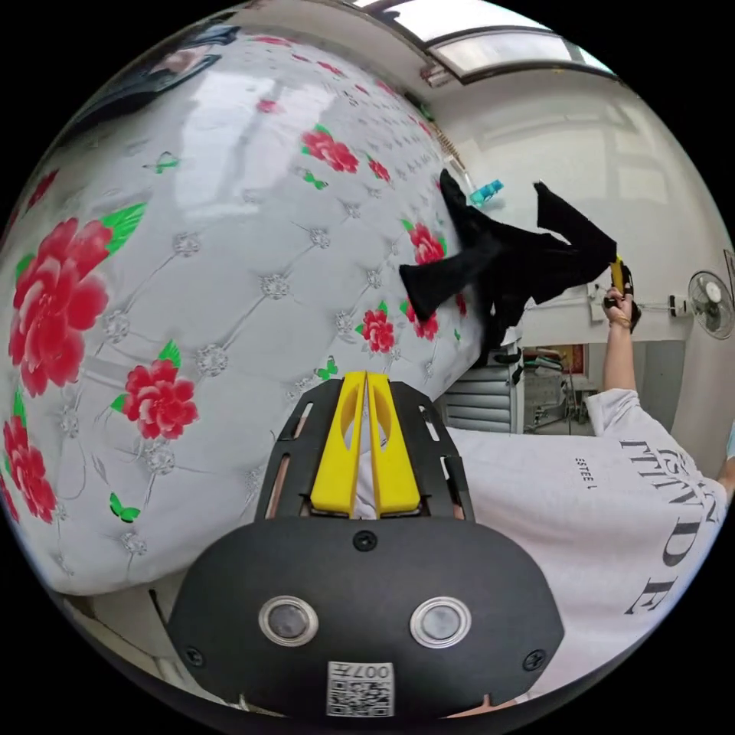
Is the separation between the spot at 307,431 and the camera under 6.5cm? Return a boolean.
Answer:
false
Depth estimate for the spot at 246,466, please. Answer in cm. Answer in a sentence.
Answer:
The range from the camera to the spot at 246,466 is 19.4cm.
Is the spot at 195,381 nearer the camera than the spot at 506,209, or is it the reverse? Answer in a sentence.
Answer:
Between the spot at 195,381 and the spot at 506,209, the lens is nearest to the spot at 195,381.
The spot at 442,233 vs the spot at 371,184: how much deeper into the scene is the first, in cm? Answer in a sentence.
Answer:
The range offset of the spot at 442,233 beyond the spot at 371,184 is 21.4cm.
